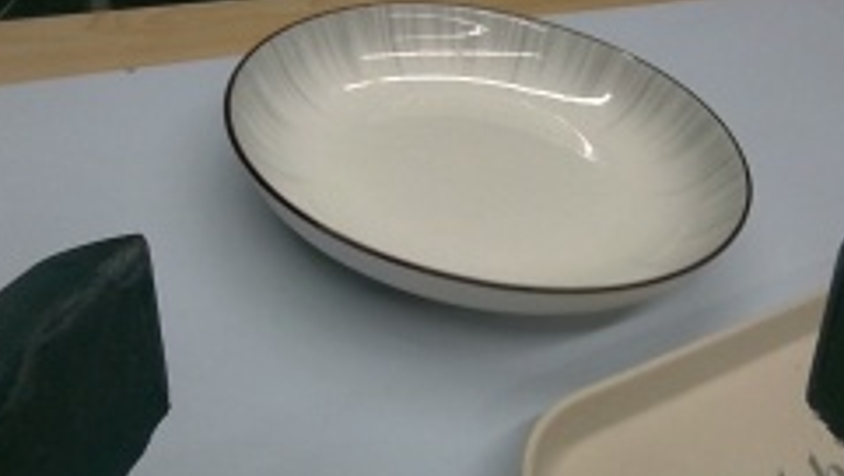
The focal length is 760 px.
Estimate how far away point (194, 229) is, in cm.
25.4
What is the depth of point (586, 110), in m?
0.322
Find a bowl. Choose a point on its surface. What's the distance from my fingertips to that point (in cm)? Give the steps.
Where the fingertips would meet: pixel (471, 271), depth ≈ 10.8 cm
Bowl: pixel (478, 152), depth ≈ 31.2 cm
Ahead = object depth − fingertip depth = 31.2 − 10.8 = 20.4 cm
Right of the fingertips ≈ 1.2 cm
Down from the fingertips ≈ -5.8 cm
Total distance = √(ahead² + right² + down²) = √(20.4² + 1.2² + (-5.8)²) = 21.2 cm
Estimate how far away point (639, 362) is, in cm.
23.8
